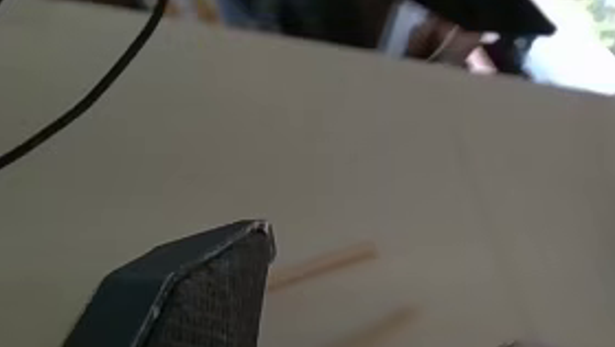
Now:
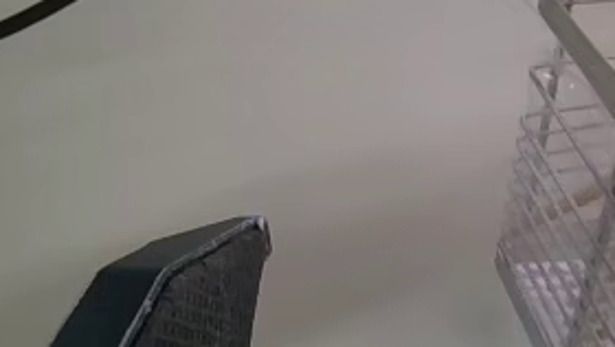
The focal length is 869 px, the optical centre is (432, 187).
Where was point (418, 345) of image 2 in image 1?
out of view
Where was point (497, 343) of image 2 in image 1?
out of view
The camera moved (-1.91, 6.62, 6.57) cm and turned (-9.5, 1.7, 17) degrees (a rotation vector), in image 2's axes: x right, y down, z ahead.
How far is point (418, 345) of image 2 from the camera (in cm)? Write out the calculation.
In image 1: out of view, so can't triangulate
Estimated depth: about 33.1 cm
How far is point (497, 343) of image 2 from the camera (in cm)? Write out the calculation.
In image 1: out of view, so can't triangulate
Estimated depth: about 33.6 cm
